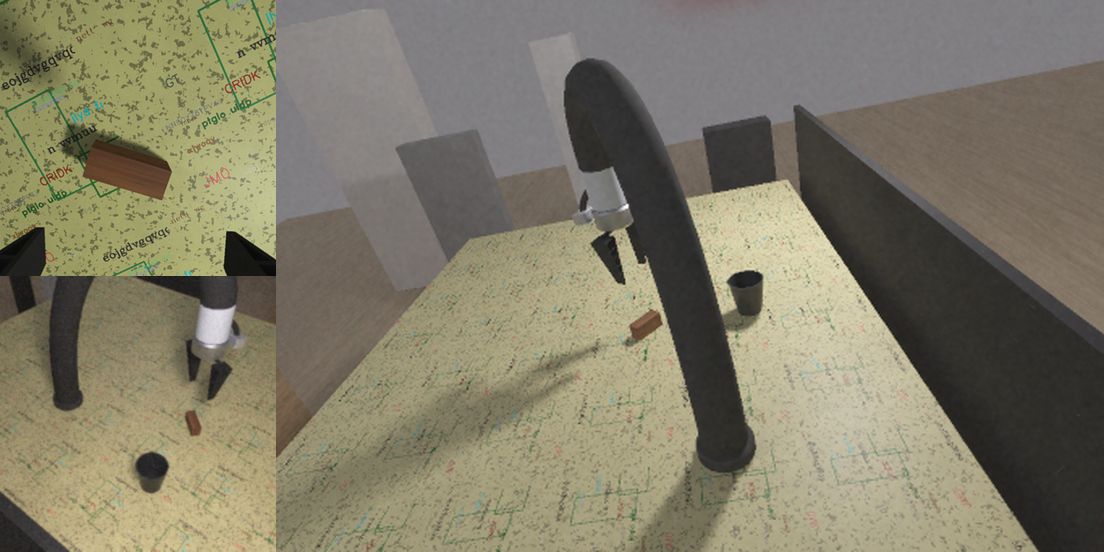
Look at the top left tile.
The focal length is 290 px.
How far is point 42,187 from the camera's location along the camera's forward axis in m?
0.27

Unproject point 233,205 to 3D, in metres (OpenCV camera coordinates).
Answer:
(0.090, 0.064, 0.275)

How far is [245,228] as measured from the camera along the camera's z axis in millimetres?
280

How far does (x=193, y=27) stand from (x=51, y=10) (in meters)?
0.12

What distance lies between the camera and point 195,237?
28.0 centimetres

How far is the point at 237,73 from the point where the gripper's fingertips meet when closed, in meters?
0.18

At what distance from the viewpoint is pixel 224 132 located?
0.26 meters

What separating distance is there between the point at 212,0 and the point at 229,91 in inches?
2.98

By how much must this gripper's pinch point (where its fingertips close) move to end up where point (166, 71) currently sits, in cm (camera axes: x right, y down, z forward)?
(2.6, -10.5, 12.5)

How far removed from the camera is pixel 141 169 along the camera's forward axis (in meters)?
0.23

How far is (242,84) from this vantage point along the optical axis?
254 millimetres

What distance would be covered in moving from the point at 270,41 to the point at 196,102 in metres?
0.08

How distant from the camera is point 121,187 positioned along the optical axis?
234 mm

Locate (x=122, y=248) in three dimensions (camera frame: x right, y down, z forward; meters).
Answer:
(-0.015, 0.107, 0.280)

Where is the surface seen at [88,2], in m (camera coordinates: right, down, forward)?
(-0.041, -0.112, 0.237)

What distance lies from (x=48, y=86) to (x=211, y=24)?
5.81 inches

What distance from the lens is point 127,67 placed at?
0.814 feet

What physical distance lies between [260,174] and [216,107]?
7.5cm

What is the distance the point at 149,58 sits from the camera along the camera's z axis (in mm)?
247

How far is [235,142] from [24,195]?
0.654ft
